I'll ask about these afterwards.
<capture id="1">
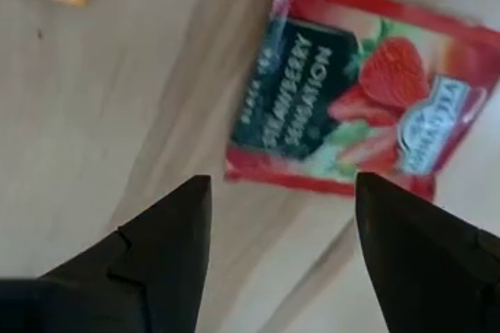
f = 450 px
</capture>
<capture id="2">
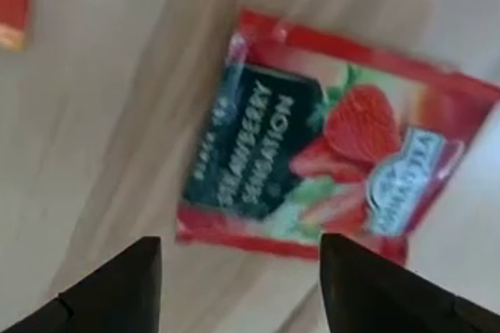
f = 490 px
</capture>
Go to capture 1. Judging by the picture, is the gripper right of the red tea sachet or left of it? Left.
